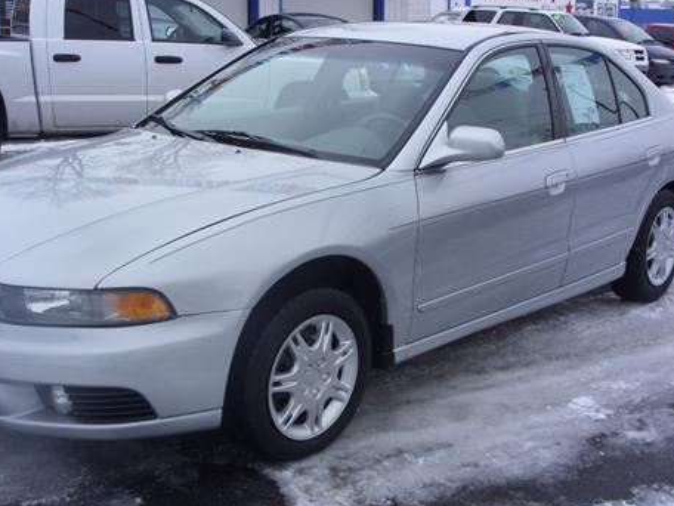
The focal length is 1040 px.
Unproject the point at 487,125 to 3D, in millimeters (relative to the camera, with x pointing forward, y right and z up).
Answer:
(4621, 667, 569)

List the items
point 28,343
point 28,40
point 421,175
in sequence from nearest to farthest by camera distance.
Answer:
1. point 28,343
2. point 421,175
3. point 28,40

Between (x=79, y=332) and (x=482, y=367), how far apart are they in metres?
2.30

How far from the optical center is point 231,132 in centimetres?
466

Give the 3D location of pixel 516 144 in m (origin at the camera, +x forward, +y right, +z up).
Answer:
(4.78, 0.83, 0.50)

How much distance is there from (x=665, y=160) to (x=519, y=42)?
4.34ft

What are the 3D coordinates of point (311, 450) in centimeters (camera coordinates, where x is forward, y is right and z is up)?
(393, -10, -75)

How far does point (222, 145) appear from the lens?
451 cm

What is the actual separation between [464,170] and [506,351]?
1235 millimetres

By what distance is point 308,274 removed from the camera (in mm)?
3817

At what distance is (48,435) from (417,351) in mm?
1590

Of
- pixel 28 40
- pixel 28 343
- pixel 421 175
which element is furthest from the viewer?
pixel 28 40

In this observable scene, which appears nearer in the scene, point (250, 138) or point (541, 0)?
point (250, 138)

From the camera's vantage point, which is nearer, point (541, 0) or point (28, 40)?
point (28, 40)

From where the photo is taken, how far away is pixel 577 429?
4.32 m

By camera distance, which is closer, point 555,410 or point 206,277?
point 206,277

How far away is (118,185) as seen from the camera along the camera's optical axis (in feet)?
13.0

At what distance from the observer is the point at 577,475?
390 cm

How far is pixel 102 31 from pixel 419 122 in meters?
6.81

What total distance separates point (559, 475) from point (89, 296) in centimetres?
186

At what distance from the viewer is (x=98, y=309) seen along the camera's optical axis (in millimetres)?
3329

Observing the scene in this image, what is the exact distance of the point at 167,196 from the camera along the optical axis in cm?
379

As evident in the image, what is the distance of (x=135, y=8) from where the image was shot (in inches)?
414
